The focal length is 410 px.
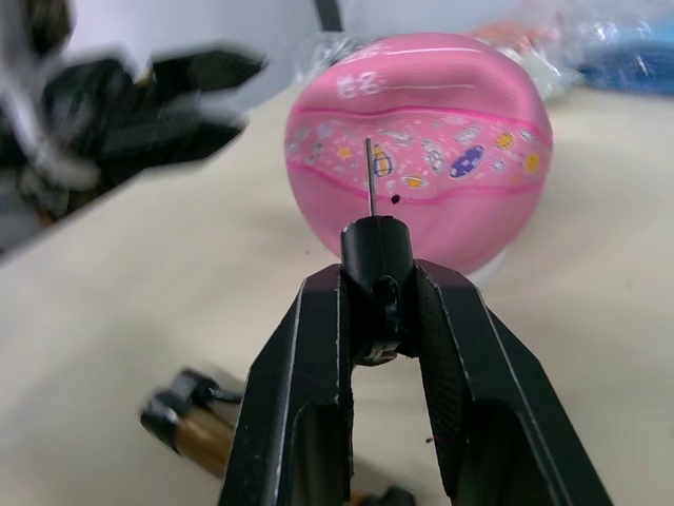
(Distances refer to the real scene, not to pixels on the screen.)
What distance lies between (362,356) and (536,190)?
177 millimetres

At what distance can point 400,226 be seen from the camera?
9.8cm

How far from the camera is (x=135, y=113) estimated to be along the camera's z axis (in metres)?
0.218

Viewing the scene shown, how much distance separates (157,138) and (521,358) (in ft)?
0.631

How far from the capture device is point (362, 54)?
254 mm

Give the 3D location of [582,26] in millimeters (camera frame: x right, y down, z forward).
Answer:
(275, -248, 452)

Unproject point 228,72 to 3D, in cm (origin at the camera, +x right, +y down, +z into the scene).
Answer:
(-6.4, -10.5, 24.3)

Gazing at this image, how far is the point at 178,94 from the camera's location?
0.248 metres

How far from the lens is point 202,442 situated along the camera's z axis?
0.220 metres

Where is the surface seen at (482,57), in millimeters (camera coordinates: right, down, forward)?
(82, -107, 227)

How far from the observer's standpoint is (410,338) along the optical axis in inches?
3.43

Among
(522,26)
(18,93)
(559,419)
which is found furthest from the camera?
(522,26)

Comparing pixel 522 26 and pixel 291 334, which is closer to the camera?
pixel 291 334

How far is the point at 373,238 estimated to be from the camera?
9.3 centimetres

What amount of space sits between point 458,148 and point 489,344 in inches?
7.08

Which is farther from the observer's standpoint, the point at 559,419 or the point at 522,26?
the point at 522,26

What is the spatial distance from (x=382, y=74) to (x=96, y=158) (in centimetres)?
16.3

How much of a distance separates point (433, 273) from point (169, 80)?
22.4cm

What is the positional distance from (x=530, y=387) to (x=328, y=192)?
0.199 m

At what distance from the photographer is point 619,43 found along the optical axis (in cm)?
42.3

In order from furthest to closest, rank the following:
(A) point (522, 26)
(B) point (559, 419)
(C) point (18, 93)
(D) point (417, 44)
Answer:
(A) point (522, 26)
(D) point (417, 44)
(C) point (18, 93)
(B) point (559, 419)

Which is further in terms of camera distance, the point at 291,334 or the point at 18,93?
the point at 18,93

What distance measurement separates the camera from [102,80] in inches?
8.21
